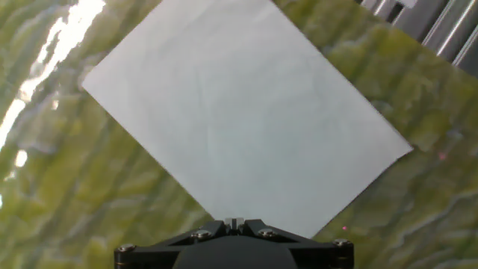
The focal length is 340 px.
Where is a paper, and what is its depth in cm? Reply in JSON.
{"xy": [216, 83], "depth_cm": 36.8}
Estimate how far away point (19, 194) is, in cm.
38.0
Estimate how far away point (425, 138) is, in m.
0.366
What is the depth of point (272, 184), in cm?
37.2
